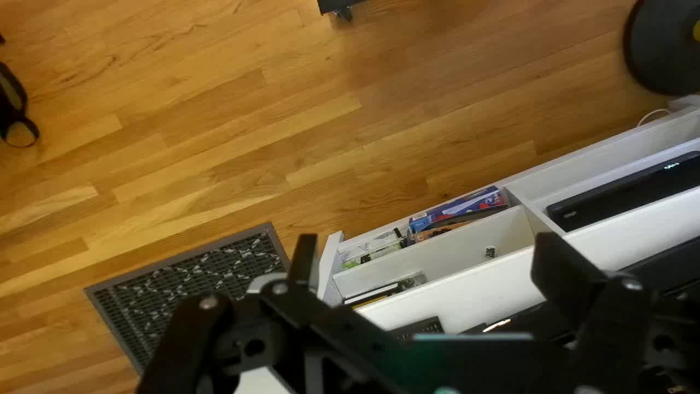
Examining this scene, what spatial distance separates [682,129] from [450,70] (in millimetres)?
615

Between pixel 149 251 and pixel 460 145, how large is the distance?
1169 millimetres

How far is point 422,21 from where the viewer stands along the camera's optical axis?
1.143 meters

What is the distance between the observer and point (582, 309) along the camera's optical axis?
0.128 metres

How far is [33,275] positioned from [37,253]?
0.360 feet

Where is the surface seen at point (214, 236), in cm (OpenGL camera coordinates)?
(-49.3, -13.4, -143.4)

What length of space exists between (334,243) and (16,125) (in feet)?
3.740

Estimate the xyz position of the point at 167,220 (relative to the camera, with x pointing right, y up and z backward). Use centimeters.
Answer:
(-65.9, -7.5, -142.9)

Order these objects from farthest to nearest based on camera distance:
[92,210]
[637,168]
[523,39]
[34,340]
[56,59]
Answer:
[34,340], [92,210], [56,59], [523,39], [637,168]

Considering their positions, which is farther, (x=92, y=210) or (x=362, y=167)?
(x=92, y=210)

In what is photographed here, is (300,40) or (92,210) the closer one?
(300,40)

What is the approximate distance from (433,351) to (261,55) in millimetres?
1249

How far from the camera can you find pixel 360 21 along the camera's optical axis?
3.798 feet

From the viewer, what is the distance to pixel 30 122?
133.7 centimetres

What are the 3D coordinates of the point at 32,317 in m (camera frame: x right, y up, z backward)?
(-1.298, -0.481, -1.630)

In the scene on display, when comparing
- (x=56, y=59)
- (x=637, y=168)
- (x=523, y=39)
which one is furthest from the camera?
(x=56, y=59)

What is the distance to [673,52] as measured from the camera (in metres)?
1.070

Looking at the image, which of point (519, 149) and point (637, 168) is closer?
point (637, 168)

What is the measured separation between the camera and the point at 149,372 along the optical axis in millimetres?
85

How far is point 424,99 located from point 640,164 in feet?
1.926

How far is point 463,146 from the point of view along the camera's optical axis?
4.103 ft

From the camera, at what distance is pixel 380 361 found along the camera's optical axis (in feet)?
0.262

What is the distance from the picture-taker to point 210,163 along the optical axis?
1.343m
